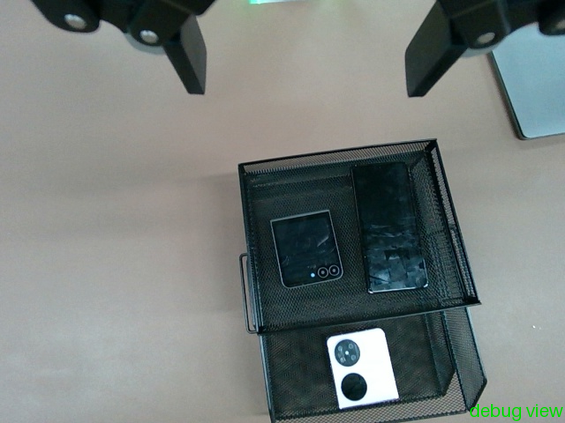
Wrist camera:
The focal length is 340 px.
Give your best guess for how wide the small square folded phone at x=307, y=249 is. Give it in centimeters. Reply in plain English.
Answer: To fit around the small square folded phone at x=307, y=249, the fingers should spread 7.1 cm.
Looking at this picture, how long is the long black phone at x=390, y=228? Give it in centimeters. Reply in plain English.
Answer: The longest measurement of the long black phone at x=390, y=228 is around 15.1 cm.
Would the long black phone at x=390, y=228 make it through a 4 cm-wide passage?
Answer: Nope
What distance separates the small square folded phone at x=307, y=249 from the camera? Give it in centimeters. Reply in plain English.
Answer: The distance between the lens and the small square folded phone at x=307, y=249 is 39.7 cm.
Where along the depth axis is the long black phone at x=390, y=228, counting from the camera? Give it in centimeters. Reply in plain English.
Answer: The z-distance from the camera to the long black phone at x=390, y=228 is 40.4 cm.
